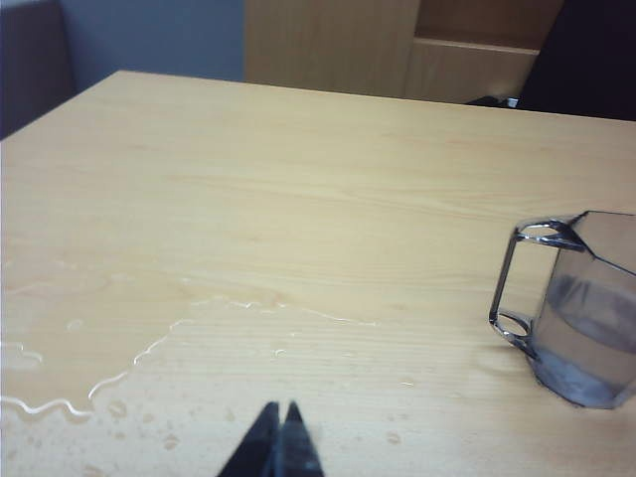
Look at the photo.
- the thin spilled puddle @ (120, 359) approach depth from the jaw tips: 14.5 cm
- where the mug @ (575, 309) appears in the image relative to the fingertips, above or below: above
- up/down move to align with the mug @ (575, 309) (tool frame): 7.9 cm down
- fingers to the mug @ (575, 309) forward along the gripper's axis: 14.1 cm
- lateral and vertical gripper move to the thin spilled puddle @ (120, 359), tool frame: 12.0 cm to the left, then 12.2 cm down
